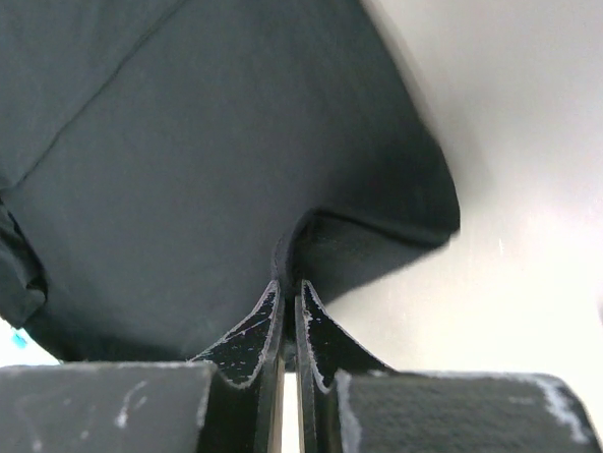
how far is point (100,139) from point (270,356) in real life 25.7 cm
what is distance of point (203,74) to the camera 20.2 cm
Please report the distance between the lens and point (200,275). 28.5 cm
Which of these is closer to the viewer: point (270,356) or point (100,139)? Point (270,356)
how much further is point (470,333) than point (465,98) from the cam 4.4 cm
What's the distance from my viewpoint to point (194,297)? 30.4 cm
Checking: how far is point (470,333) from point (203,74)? 18.4 cm
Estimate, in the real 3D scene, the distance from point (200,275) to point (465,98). 20.8 cm
